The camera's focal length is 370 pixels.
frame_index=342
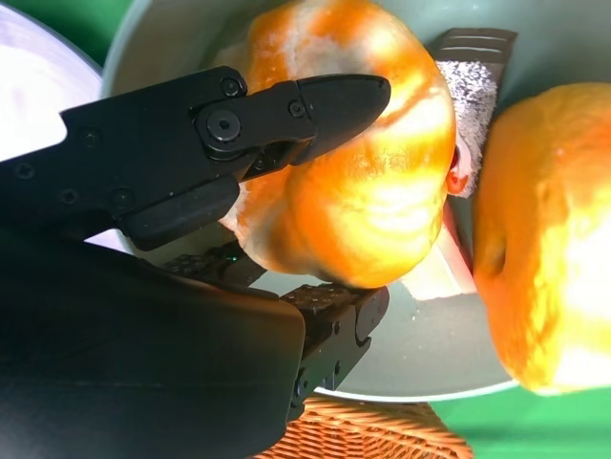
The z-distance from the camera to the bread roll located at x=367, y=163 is 10.6 cm.
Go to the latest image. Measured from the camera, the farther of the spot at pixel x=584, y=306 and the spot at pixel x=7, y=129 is the spot at pixel x=7, y=129.
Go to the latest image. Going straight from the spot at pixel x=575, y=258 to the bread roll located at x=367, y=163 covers 6.1 cm.
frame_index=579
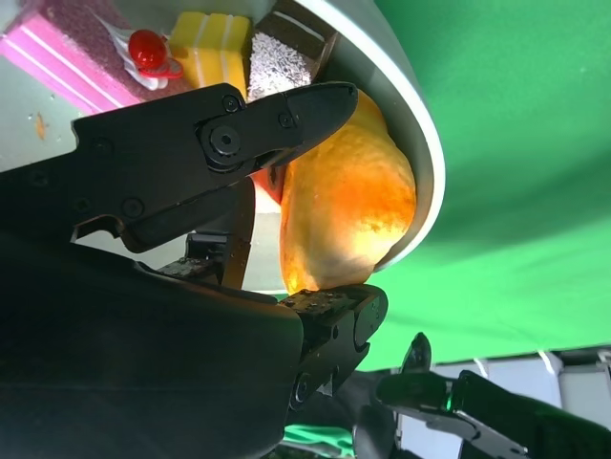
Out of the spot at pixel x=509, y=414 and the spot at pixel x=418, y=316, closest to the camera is the spot at pixel x=509, y=414.
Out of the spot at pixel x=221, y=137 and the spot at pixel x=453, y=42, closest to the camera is the spot at pixel x=221, y=137.
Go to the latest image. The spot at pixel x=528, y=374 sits 172.8 cm from the camera.
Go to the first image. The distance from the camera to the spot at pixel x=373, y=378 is 18.7 cm.
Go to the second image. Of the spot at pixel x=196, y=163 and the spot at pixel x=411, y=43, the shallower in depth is the spot at pixel x=196, y=163.
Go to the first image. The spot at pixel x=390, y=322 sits 20.3 cm from the camera.
